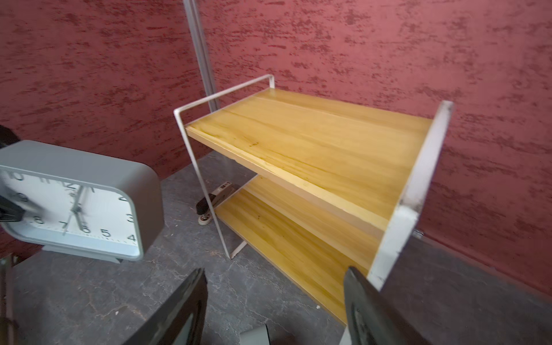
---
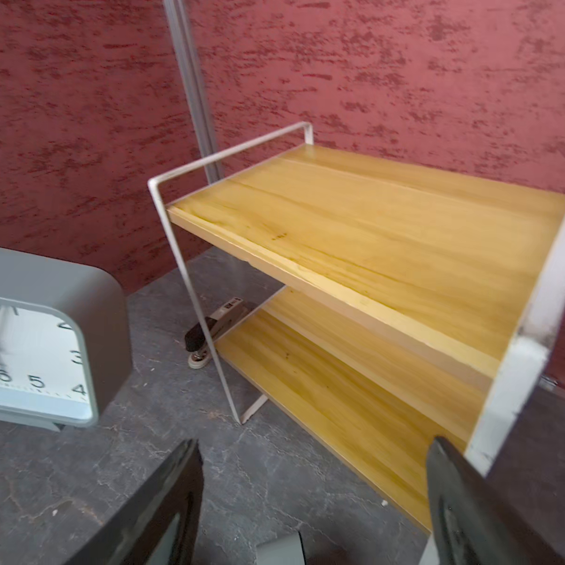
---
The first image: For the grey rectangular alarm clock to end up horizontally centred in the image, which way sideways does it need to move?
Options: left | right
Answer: right
